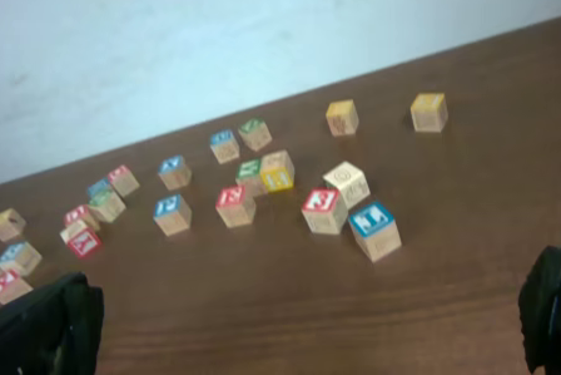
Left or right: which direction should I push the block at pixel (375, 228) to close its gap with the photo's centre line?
Left.
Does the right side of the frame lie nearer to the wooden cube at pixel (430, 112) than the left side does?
Yes.
